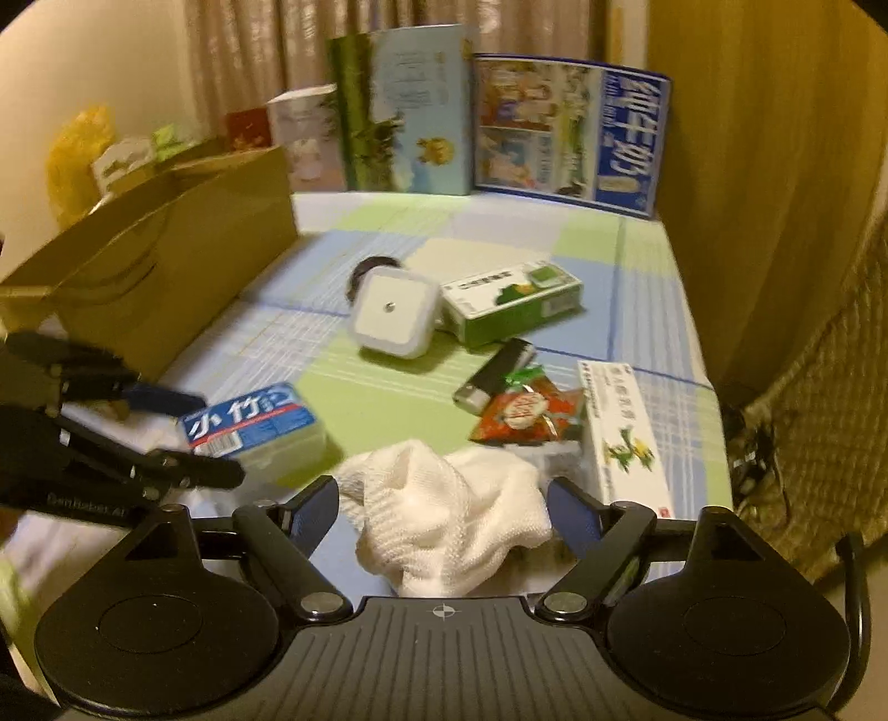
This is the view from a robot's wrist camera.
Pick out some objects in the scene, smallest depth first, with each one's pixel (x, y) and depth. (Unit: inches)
- green and white box: [621, 452], 8.3 in
- red snack packet: [531, 410], 9.4 in
- brown cardboard box: [139, 277], 10.3 in
- black lighter: [474, 395], 10.9 in
- white square plastic container: [395, 312], 11.9 in
- green and white box: [503, 303], 12.3 in
- blue milk carton box: [579, 132], 19.1 in
- blue milk carton box: [404, 94], 19.3 in

